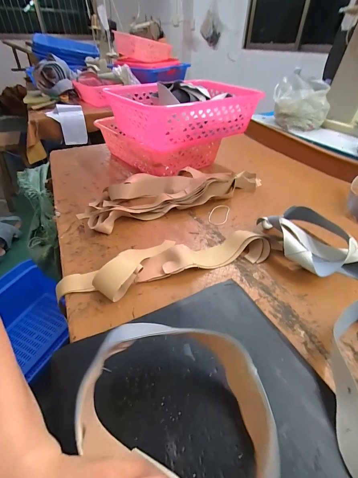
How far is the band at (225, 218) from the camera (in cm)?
62.8
